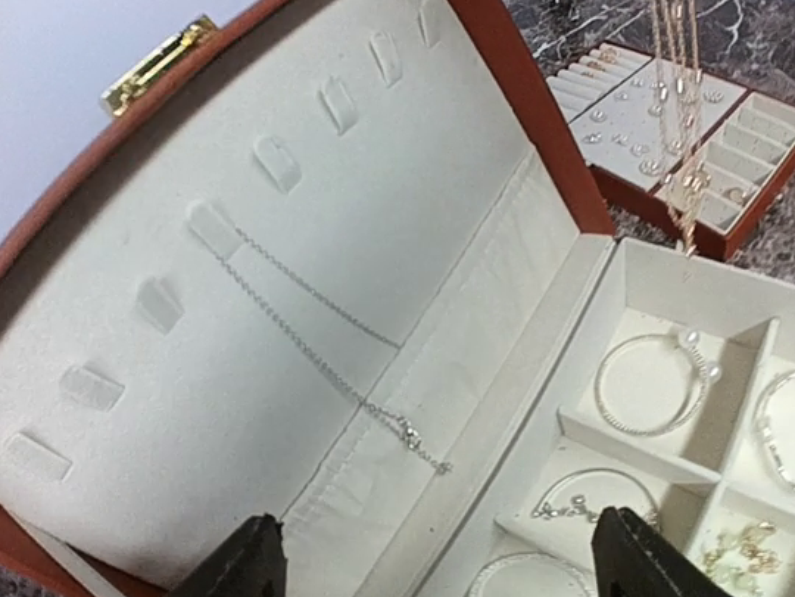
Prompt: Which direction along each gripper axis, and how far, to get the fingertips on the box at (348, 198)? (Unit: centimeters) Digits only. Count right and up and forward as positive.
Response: [-2.8, 4.6, 8.7]

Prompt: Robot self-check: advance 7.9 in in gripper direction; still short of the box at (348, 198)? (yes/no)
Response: No.

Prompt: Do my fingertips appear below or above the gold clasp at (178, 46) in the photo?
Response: Below.

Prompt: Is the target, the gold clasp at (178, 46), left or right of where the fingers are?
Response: left

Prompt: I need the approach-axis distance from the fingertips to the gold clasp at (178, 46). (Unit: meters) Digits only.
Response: 0.046

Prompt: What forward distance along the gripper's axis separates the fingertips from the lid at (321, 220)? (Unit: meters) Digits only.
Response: 0.079

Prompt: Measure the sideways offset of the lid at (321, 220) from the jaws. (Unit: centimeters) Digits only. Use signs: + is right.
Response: -3.5

